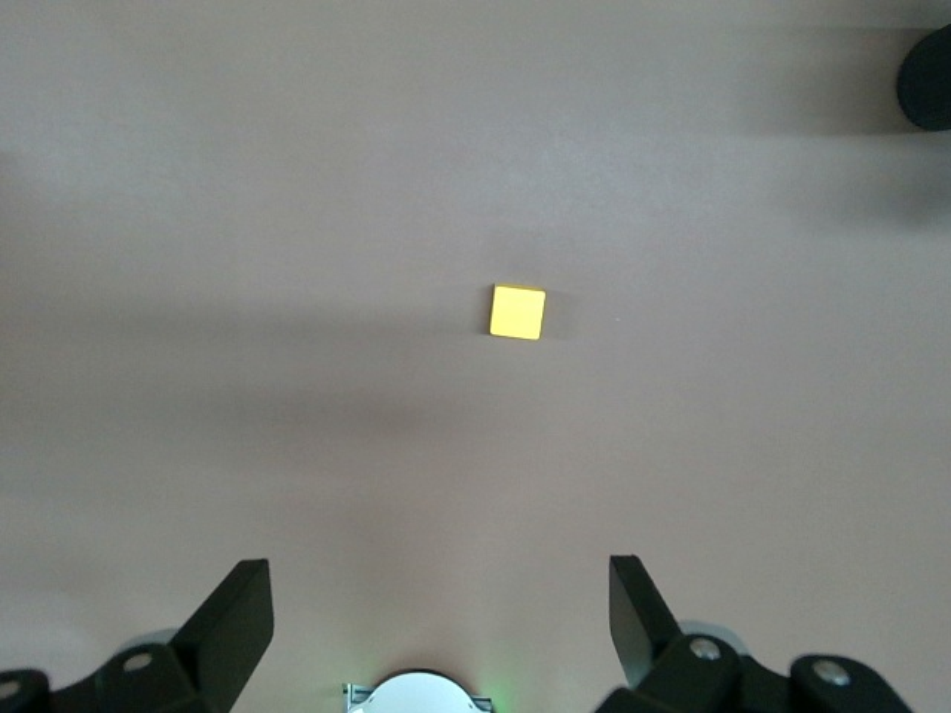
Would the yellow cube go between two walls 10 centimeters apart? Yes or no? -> yes
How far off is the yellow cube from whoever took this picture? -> 58.6 centimeters
